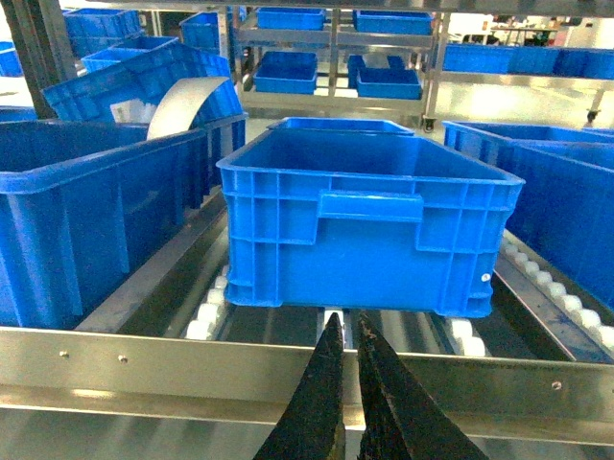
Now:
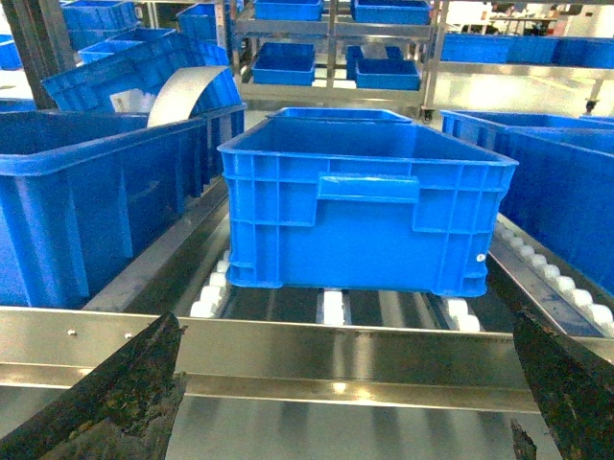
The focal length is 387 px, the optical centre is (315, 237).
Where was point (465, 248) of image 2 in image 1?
[470, 268]
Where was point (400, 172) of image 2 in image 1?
[403, 191]
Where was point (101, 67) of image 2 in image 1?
[101, 77]
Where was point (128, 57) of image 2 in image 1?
[128, 67]
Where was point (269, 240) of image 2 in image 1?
[268, 258]
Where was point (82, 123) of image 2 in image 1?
[82, 133]
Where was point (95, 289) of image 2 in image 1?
[89, 308]
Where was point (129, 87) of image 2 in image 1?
[129, 97]
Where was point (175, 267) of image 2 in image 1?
[172, 283]
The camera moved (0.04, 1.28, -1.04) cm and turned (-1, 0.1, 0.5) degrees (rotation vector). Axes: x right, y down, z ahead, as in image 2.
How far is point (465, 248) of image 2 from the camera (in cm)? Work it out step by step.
Same point in image 1: (470, 268)
Lens distortion: small
Without the rotation = (470, 268) rotated by (1, -0.1, -0.5) degrees = (469, 260)
Shift in y = 260 − 248 = 12 px
Pixels from centre = 260 − 237 = 23 px
Depth = (focal length × move down − pixels from centre × move ahead) ÷ shift = (387 × 1.28 − 23 × (-1.04)) ÷ 12 = (495.36 − (-23.92)) ÷ 12 = 519.28 ÷ 12 = 43.3 cm
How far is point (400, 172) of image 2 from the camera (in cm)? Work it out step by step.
Same point in image 1: (403, 191)
Lens distortion: small
Without the rotation = (403, 191) rotated by (1, -0.1, -0.5) degrees = (402, 183)
Shift in y = 183 − 172 = 11 px
Pixels from centre = 183 − 237 = -54 px
Depth = (focal length × move down − pixels from centre × move ahead) ÷ shift = (387 × 1.28 − (-54) × (-1.04)) ÷ 11 = (495.36 − 56.16) ÷ 11 = 439.2 ÷ 11 = 39.9 cm
